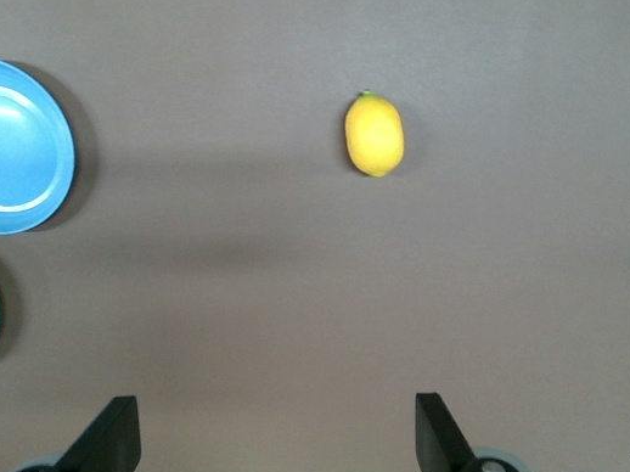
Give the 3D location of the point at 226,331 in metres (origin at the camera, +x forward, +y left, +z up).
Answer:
(0.606, 0.114, -0.123)

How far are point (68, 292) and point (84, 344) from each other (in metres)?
0.07

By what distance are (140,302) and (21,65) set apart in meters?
0.31

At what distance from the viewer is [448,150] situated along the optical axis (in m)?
0.55

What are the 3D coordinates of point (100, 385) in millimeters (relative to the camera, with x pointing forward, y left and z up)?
(627, 288, -200)

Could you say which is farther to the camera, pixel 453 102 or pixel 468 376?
pixel 468 376

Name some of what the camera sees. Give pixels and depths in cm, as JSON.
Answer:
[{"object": "lemon", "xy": [375, 136], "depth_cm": 48.3}]

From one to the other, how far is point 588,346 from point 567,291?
85 millimetres

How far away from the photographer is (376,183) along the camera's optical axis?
0.56m

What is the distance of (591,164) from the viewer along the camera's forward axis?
55.0 centimetres

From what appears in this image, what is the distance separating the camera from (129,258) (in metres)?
0.58

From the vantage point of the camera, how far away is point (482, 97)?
530 mm

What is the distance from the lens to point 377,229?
0.57 metres

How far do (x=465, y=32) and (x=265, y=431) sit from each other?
55.9 centimetres

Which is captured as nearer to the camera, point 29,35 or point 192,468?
point 29,35

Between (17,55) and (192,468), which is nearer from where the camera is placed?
(17,55)

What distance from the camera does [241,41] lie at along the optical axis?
514 mm

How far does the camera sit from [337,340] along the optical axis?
610mm
